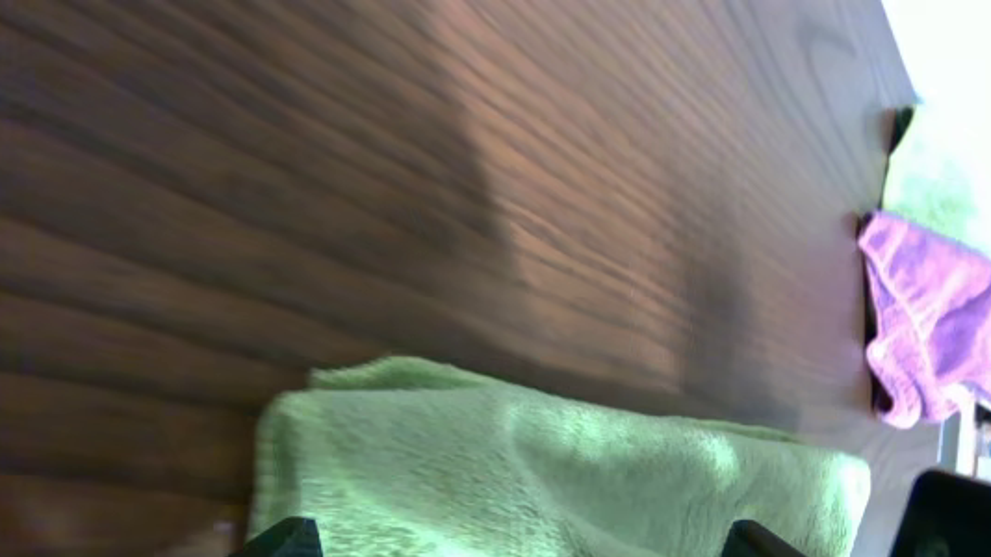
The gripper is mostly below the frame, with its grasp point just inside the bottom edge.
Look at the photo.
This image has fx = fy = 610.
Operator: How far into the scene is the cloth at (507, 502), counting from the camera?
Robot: I'd say 12 cm.
